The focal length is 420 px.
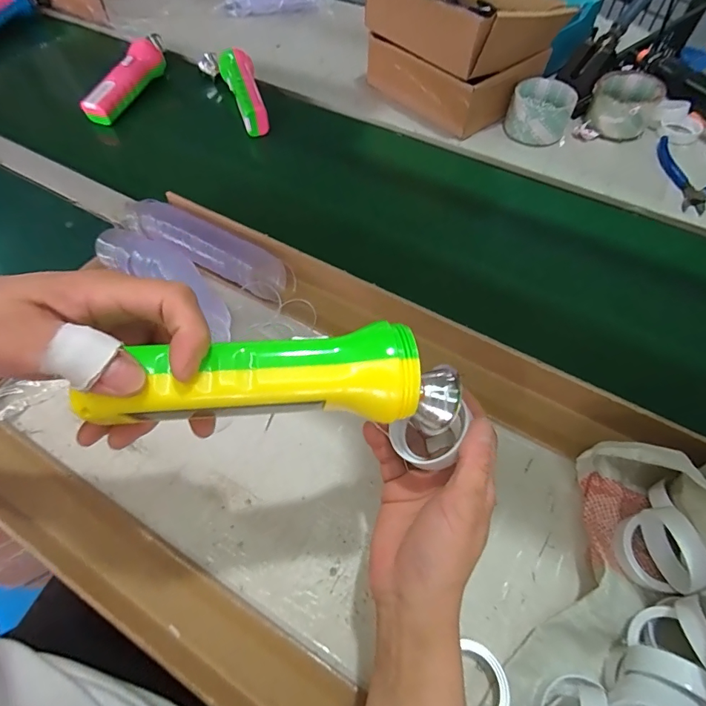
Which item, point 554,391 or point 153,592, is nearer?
point 153,592

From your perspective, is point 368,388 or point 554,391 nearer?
point 368,388

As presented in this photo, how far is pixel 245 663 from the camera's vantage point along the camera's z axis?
0.31 meters

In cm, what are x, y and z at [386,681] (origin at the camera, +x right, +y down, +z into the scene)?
(1.8, 17.6, 22.8)

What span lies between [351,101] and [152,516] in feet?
2.15

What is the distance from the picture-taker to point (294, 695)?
296mm

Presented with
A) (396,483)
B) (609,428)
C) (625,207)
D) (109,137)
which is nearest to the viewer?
(396,483)

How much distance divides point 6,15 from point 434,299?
102.6 cm

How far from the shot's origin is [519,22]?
518 mm

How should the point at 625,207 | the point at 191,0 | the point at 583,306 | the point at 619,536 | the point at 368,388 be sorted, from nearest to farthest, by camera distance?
the point at 368,388
the point at 619,536
the point at 583,306
the point at 625,207
the point at 191,0

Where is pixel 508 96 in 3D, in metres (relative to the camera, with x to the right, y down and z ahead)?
(0.223, -0.369, 0.610)

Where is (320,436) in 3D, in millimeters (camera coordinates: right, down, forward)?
(-30, 77, 390)

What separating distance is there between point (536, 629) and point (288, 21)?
3.387 feet

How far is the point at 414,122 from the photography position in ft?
2.09

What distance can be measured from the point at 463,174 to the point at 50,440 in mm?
581

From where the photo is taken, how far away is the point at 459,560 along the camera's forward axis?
230 mm

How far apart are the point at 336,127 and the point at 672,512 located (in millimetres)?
628

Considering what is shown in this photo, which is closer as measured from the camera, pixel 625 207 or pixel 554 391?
pixel 554 391

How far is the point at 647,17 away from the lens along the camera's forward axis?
1.19 meters

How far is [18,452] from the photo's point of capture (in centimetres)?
39.6

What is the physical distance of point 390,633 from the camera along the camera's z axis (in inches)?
9.25

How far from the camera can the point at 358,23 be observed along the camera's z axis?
2.554 ft

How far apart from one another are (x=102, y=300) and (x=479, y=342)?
325 millimetres
